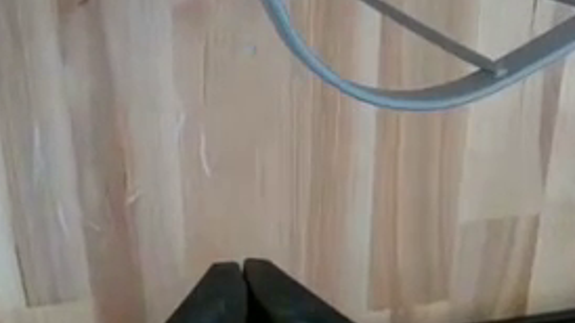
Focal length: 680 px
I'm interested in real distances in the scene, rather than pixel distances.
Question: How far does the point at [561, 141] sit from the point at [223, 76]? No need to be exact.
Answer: About 16 centimeters.

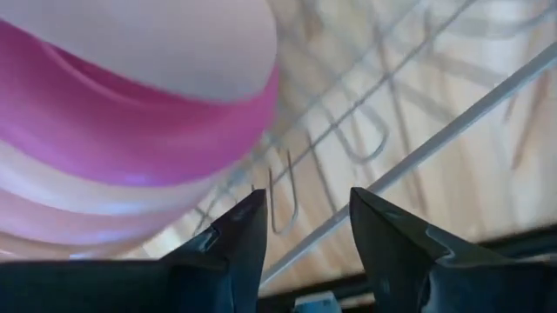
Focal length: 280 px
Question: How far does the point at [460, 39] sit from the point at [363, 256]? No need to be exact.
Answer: About 24 centimeters.

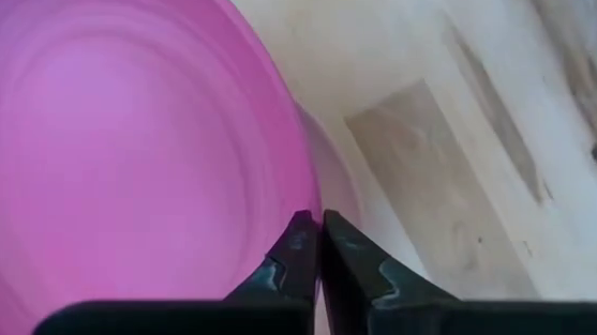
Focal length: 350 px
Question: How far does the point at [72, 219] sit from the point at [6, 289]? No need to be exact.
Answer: About 5 centimeters.

